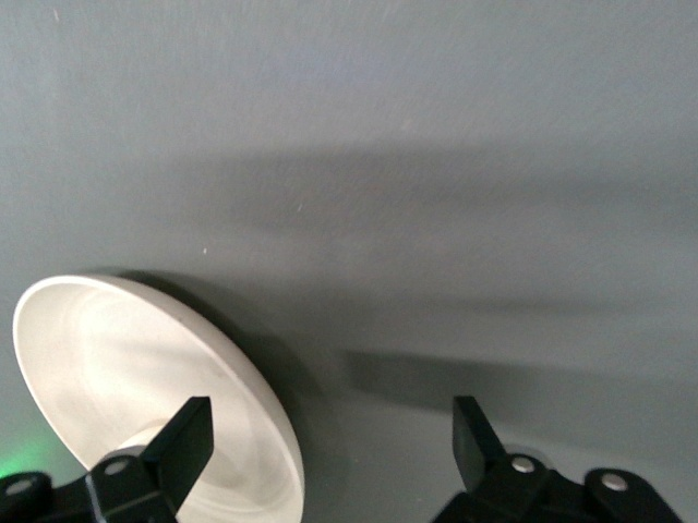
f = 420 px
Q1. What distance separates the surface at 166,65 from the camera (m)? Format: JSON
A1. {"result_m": 0.160}

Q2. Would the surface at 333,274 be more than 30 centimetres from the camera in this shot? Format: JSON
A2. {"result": false}

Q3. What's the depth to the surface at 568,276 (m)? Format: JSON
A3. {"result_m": 0.139}

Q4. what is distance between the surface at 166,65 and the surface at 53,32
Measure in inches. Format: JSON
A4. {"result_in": 2.2}

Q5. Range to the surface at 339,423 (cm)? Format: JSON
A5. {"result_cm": 21.1}

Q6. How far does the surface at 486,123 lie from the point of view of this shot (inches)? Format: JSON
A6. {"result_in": 5.0}

